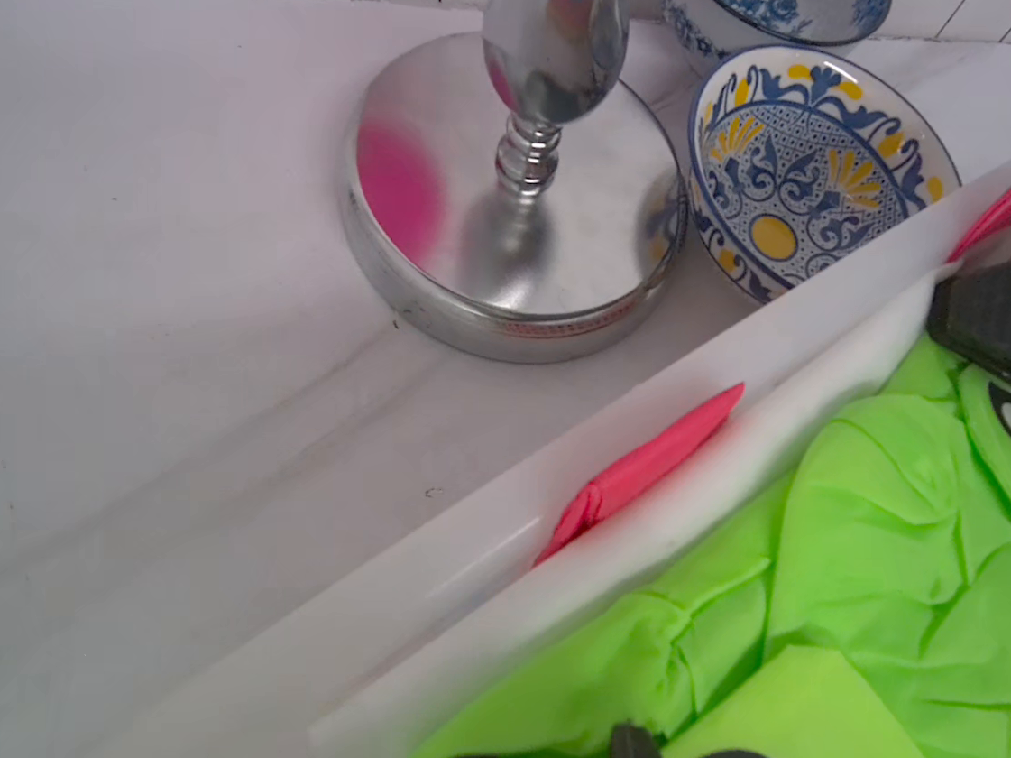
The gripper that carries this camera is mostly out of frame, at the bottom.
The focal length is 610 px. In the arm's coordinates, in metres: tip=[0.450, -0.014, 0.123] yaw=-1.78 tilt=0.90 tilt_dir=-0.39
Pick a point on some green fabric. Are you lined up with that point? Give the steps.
Green fabric: pixel (1004, 593)
Where the gripper would land, going straight down: (529, 750)
Offset right in the picture ≈ 0.097 m
Offset up in the picture ≈ 0.024 m
Picture right, in the arm's axes = (cos(yaw), sin(yaw)) = (cos(-1.78), sin(-1.78)) = (-0.208, -0.978)
Picture up, in the arm's axes = (-sin(yaw), cos(yaw)) = (0.978, -0.208)
Move = offset right × picture right + offset up × picture up = 0.097 × (-0.208, -0.978) + 0.024 × (0.978, -0.208) = (0.003, -0.100) m
Target = tip + move = (0.450, -0.014) + (0.003, -0.100) = (0.453, -0.114) m
Length of the move = √(0.003² + (-0.100)²) = 0.100 m
Lined up (within 0.02 m)? 0.100 ≥ 0.02, so no
